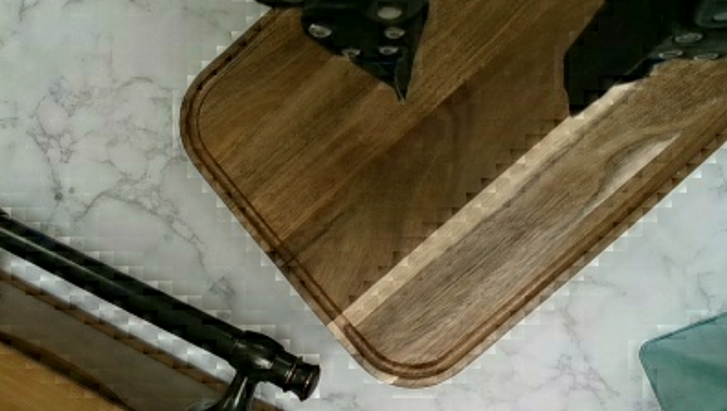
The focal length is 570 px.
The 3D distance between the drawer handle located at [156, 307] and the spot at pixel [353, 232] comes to fifteen centimetres.
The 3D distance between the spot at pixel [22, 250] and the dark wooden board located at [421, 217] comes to twenty-eight centimetres.
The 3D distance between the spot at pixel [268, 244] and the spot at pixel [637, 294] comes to twenty-eight centimetres.
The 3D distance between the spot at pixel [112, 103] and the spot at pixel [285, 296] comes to twenty-two centimetres.
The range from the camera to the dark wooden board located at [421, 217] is forty-three centimetres.
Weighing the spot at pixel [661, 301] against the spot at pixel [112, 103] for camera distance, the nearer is the spot at pixel [661, 301].
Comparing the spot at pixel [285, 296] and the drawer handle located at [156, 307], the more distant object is the spot at pixel [285, 296].
